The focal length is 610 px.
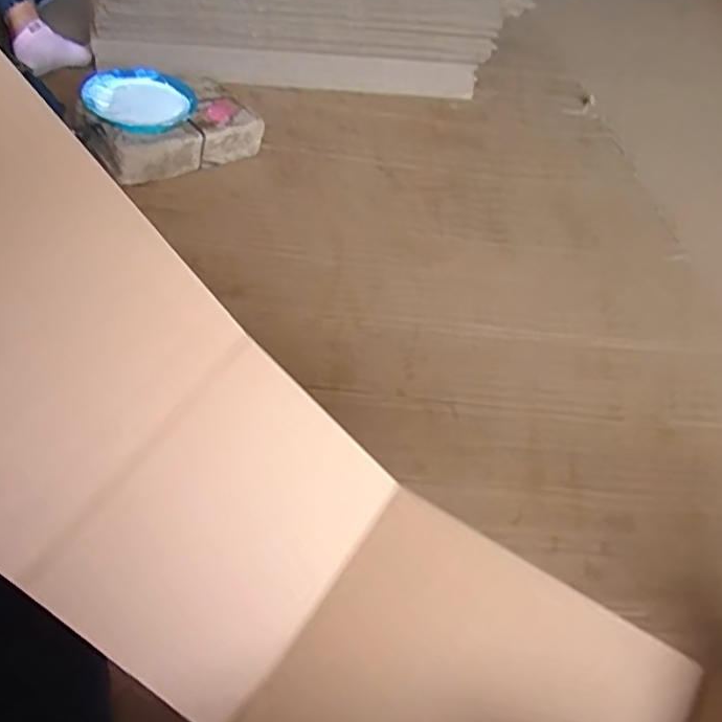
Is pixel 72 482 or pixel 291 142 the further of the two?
pixel 291 142

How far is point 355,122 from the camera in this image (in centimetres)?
148.7

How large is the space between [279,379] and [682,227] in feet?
3.754

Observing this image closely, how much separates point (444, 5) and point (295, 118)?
0.414 metres

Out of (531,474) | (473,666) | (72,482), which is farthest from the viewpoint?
(531,474)

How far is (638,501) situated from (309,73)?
3.854ft

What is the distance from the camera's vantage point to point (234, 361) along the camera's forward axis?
511 millimetres

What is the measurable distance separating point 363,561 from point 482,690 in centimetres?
13.6

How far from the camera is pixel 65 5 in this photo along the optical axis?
4.475 feet

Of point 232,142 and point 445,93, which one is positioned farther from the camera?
point 445,93

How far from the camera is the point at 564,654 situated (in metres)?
0.481

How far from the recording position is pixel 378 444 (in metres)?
0.918

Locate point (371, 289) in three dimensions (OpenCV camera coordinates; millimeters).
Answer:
(16, -128, 1143)

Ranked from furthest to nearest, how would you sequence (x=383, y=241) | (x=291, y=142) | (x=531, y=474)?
(x=291, y=142) → (x=383, y=241) → (x=531, y=474)

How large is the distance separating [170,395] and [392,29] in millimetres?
1307

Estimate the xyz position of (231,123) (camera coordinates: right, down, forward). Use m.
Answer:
(-0.260, -0.466, 1.226)

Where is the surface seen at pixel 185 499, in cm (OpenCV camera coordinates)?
(-14.0, 11.1, 46.9)

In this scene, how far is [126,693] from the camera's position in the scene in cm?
59.6

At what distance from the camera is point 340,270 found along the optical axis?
3.764ft

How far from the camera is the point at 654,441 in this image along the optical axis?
3.395 feet

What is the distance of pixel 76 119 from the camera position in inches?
45.53

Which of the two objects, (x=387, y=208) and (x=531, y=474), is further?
(x=387, y=208)

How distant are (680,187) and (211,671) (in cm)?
148.2
